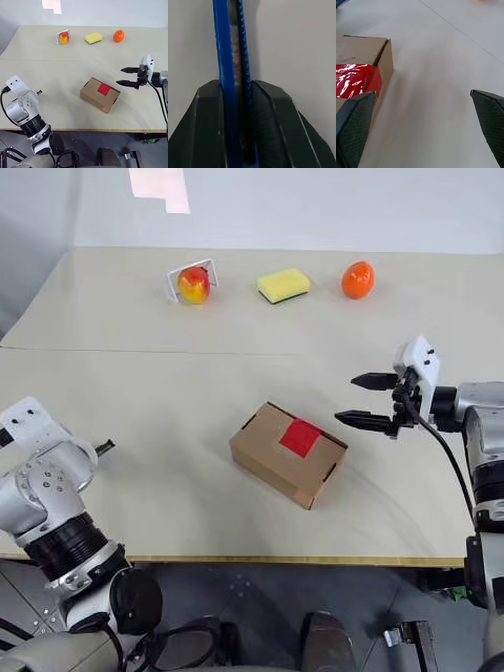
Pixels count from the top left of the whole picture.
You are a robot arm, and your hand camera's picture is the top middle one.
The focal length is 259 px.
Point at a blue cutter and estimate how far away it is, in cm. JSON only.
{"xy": [229, 27], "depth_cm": 9.6}
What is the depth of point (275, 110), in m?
0.072
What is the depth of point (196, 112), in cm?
7.2
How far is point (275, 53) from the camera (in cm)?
10.5
